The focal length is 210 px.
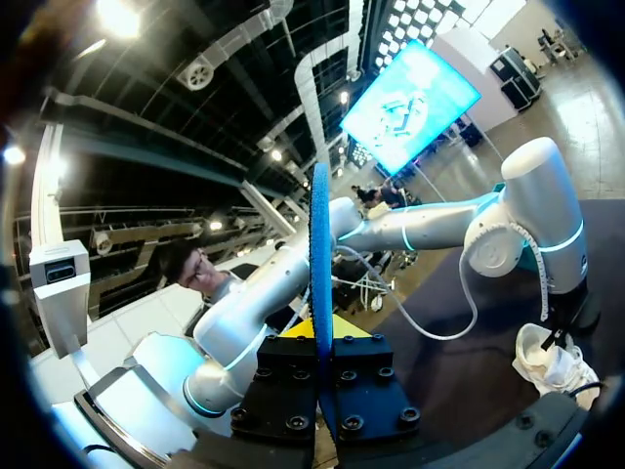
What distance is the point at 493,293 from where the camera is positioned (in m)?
0.475

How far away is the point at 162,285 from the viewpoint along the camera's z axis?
4.154m

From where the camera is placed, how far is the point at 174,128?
114.98 inches

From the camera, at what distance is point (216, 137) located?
4.065 m

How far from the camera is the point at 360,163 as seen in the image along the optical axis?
21.556ft

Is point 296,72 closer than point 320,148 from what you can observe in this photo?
Yes

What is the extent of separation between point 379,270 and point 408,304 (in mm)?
2733

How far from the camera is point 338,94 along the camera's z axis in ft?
17.484

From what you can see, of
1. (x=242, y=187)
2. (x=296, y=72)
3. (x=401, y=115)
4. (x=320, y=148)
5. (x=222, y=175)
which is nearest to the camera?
(x=401, y=115)

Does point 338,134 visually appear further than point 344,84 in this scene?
Yes

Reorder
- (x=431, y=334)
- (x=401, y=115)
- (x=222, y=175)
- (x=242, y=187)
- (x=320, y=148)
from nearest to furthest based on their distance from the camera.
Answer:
1. (x=431, y=334)
2. (x=401, y=115)
3. (x=222, y=175)
4. (x=242, y=187)
5. (x=320, y=148)

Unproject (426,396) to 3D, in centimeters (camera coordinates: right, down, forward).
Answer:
(27.4, 42.8, 39.4)

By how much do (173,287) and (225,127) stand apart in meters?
3.781

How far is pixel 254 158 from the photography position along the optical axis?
5.816m

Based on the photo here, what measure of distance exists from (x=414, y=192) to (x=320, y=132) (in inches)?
138.36

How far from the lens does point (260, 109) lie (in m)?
4.297

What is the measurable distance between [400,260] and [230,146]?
4979 millimetres

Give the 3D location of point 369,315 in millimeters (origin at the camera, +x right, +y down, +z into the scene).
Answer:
(593, 1025, 2655)

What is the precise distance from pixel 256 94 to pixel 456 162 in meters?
5.247

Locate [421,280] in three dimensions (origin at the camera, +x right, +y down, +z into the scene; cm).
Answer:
(117.4, 50.1, 232.4)

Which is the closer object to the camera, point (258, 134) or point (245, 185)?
point (258, 134)

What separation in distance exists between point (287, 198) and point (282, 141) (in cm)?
221.9

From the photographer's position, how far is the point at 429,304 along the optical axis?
73.4 centimetres
